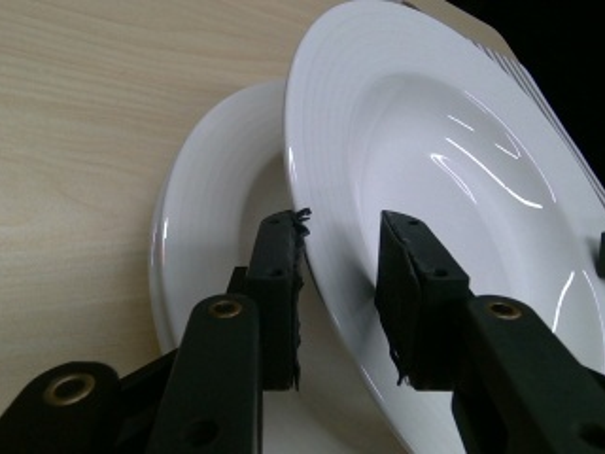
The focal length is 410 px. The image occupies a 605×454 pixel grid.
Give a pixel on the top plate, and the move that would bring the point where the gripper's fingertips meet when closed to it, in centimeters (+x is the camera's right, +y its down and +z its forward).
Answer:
[433, 161], offset (5.3, -3.9, 8.3)

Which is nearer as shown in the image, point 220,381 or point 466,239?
point 220,381

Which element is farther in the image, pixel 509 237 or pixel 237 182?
pixel 509 237

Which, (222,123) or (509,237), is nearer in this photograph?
(222,123)

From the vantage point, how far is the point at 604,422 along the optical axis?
46mm

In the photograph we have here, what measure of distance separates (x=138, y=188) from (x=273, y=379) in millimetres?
128

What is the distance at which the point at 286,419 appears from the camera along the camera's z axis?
0.143 metres

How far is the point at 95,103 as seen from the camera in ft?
0.619

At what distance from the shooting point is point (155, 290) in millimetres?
127

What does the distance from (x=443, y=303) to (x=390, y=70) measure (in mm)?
122

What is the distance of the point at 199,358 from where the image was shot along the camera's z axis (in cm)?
6.0

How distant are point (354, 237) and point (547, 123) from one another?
18.1cm

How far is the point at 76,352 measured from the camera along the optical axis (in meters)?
0.139

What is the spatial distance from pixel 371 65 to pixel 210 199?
0.268ft

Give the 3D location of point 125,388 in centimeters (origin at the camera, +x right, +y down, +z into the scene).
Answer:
(-2.8, 2.5, 6.4)

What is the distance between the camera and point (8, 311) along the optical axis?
0.440ft

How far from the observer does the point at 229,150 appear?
0.539 ft

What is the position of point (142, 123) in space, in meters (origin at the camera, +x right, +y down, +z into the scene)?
(-0.077, -0.050, 0.197)
